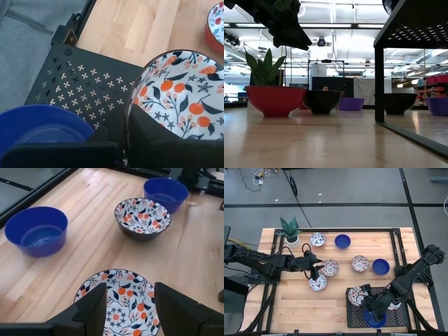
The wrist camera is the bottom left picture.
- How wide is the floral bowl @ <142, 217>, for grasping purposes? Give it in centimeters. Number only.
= 11.6
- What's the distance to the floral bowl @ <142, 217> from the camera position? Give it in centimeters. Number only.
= 39.8
